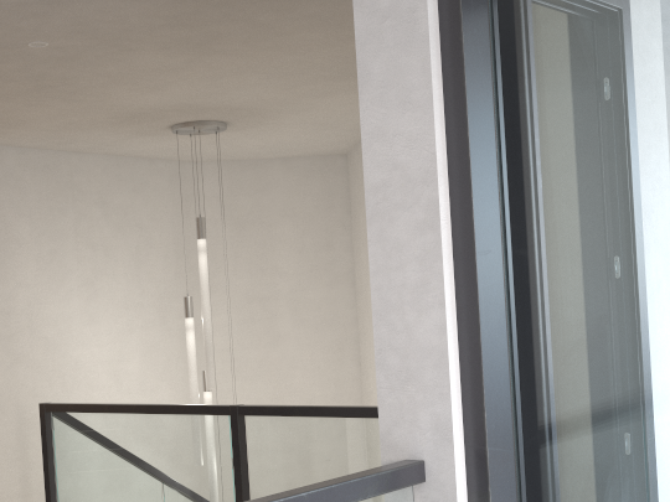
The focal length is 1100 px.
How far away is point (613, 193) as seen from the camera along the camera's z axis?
7.94 ft

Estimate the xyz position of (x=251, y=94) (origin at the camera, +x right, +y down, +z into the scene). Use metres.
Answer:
(-0.48, -0.89, 6.35)

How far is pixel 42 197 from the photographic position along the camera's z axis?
766 centimetres

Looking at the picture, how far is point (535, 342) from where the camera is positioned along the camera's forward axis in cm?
252

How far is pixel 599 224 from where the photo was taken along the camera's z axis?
2435 millimetres

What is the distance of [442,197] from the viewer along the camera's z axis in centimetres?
249

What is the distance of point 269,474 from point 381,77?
3.14 m

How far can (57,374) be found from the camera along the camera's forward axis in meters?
7.62

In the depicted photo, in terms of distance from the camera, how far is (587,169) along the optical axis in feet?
8.05

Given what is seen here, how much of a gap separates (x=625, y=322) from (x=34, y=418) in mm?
5789

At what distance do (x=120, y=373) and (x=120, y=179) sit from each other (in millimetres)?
1468

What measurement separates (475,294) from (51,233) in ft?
18.7

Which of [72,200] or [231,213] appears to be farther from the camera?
[231,213]

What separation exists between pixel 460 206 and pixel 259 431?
10.1 ft

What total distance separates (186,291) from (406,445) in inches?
249

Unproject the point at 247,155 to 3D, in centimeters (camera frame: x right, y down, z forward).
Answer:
(-70, -75, 877)

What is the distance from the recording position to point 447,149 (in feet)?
8.27

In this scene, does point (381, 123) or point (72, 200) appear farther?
point (72, 200)

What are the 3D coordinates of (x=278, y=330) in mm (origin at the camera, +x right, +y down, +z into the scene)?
(-462, 649, 8957)

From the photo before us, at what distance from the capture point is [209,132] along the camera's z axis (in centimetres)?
732

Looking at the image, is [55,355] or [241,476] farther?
[55,355]

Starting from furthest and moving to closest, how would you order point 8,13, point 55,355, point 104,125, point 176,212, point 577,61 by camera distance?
point 176,212, point 55,355, point 104,125, point 8,13, point 577,61

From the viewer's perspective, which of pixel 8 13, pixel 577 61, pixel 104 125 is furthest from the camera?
pixel 104 125
